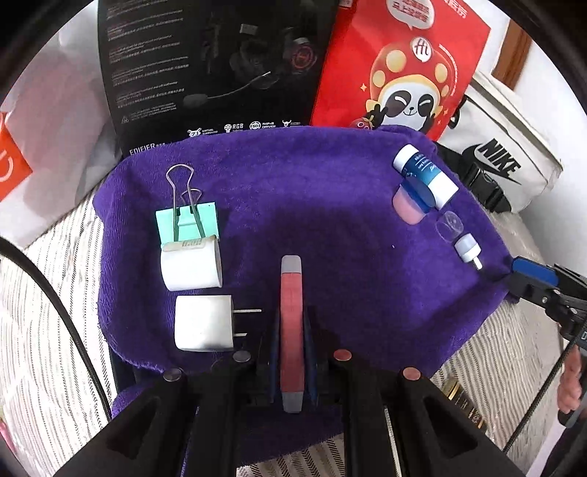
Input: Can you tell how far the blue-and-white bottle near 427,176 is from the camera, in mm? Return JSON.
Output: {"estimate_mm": 192}
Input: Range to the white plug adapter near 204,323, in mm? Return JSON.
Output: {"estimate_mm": 96}
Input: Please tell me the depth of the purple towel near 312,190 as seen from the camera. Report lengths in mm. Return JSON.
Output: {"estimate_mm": 184}
